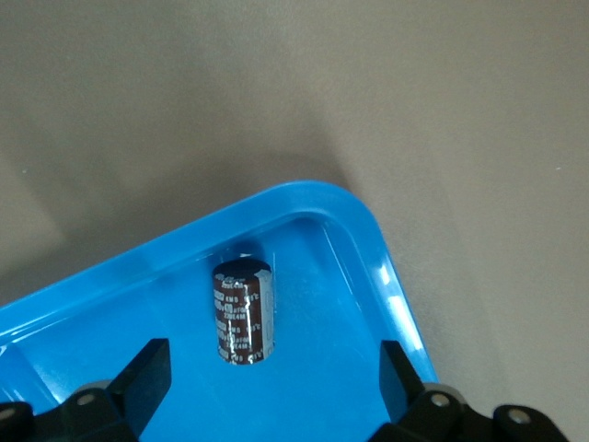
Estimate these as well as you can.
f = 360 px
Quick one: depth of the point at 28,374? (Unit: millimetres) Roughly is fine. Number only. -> 208
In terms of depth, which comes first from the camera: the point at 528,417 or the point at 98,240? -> point at 528,417
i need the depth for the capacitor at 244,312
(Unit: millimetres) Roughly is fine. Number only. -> 168
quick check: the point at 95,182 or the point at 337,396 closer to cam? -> point at 95,182
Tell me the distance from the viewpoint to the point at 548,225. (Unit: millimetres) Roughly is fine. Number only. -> 191
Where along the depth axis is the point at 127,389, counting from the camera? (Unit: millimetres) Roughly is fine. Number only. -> 115
